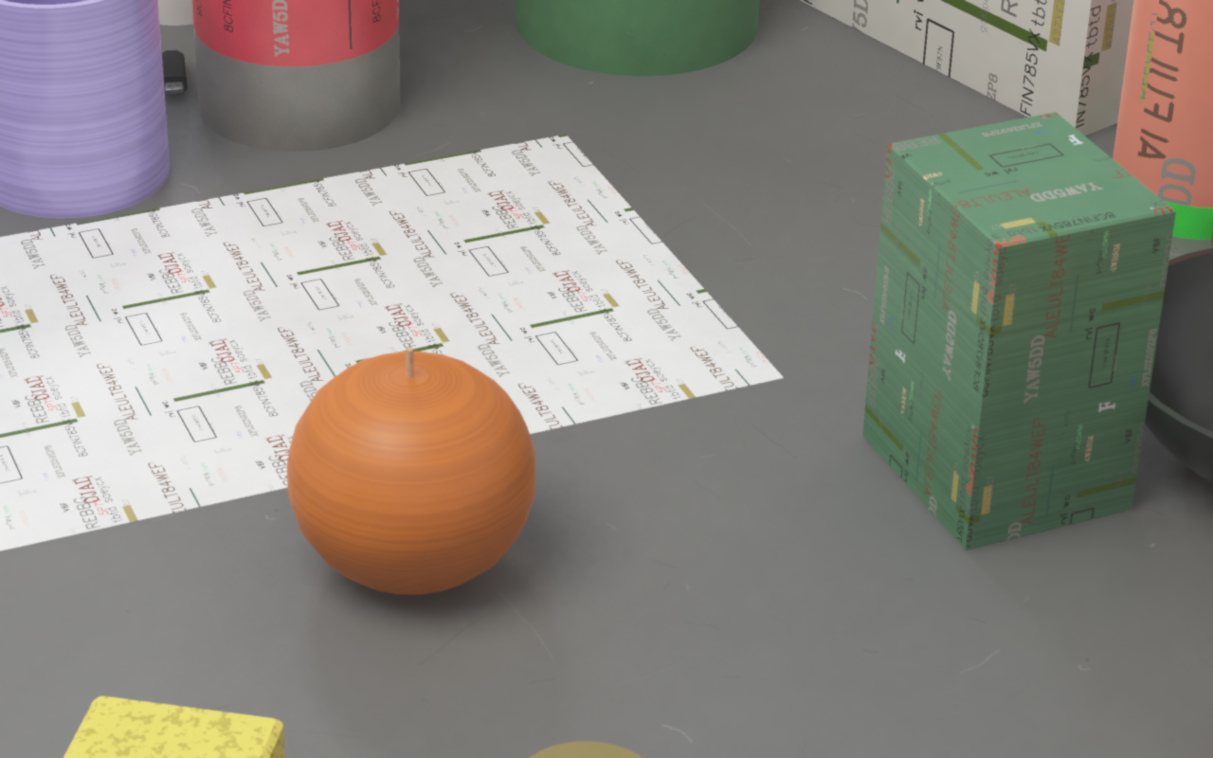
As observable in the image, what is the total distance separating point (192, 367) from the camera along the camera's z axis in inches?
41.18

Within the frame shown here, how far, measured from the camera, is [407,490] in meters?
0.88

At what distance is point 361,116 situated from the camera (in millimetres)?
1196

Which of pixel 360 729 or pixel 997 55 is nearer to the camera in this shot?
pixel 360 729

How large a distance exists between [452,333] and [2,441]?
176mm

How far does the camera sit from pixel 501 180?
1.17 m

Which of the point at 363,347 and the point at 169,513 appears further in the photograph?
the point at 363,347

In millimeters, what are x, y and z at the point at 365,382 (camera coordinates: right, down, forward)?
(-78, 1, 903)

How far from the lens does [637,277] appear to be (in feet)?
3.64

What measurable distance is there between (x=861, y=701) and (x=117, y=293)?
364 millimetres

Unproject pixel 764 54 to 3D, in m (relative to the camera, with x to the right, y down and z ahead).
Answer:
(0.072, -0.148, 1.281)

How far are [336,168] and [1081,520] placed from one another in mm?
374

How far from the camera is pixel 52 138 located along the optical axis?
3.673ft

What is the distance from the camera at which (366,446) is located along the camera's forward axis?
887 millimetres

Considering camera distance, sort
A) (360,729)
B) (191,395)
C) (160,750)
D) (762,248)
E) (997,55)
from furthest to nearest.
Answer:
(997,55), (762,248), (191,395), (360,729), (160,750)

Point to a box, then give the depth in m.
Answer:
(1014, 326), 0.913 m

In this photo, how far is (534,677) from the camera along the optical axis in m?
0.90

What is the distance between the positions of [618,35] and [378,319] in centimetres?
23.5
